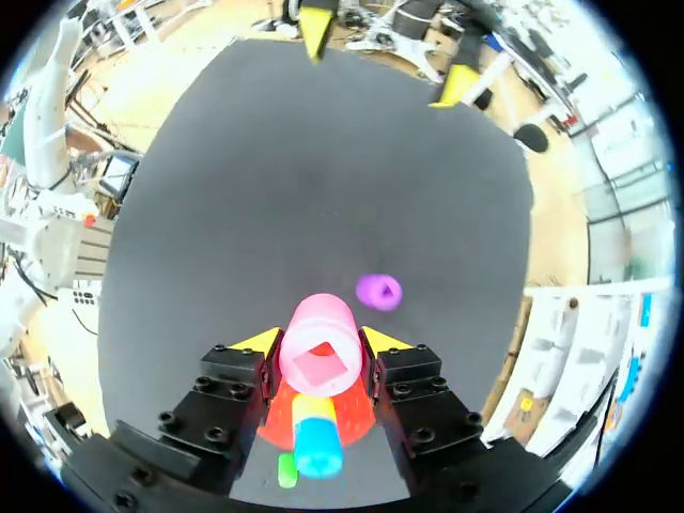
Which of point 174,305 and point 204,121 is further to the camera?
point 204,121

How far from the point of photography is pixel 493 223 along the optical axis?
0.929 feet

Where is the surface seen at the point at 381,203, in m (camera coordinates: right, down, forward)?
(0.064, -0.057, 0.271)

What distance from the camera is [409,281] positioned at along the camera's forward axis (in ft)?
0.862

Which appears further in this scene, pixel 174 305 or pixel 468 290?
pixel 468 290

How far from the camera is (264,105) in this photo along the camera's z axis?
272 mm

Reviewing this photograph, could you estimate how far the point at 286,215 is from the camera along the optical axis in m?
0.259

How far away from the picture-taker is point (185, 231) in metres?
0.244

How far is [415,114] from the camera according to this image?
0.292m

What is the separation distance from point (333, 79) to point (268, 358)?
1.245 ft

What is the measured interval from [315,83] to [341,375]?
37.2 cm

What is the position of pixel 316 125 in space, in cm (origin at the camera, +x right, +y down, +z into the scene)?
(-1.7, -16.9, 27.5)

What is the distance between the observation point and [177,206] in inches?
9.69

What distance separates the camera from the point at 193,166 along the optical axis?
0.832 feet

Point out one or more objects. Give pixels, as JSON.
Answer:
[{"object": "pink cylinder", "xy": [323, 351]}]

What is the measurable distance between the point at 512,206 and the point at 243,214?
0.422m

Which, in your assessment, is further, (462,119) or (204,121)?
(462,119)

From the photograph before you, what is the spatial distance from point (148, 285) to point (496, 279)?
0.501 meters
